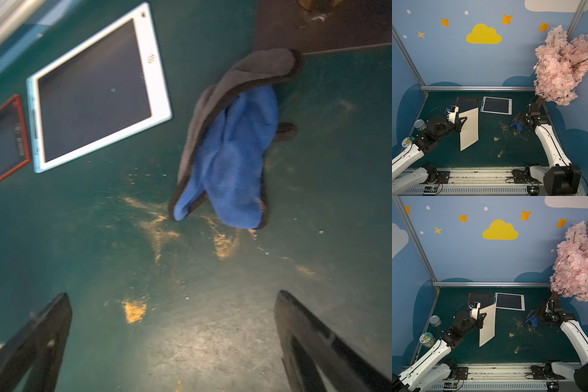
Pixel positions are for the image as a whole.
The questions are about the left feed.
distance from camera to pixel (x=315, y=213)?
26.3 centimeters

Judging from the image, how far is the cloth at (x=234, y=149) from pixel (x=338, y=137)?
11.7 centimeters

For this image, determine the depth of the cloth at (x=234, y=149).
23.7 centimeters

Which of pixel (x=317, y=326) or pixel (x=347, y=338) is the shorter distance from the camera?
pixel (x=317, y=326)

What is the Euclidean distance between pixel (x=317, y=326) and pixel (x=365, y=160)?
23.1 centimeters

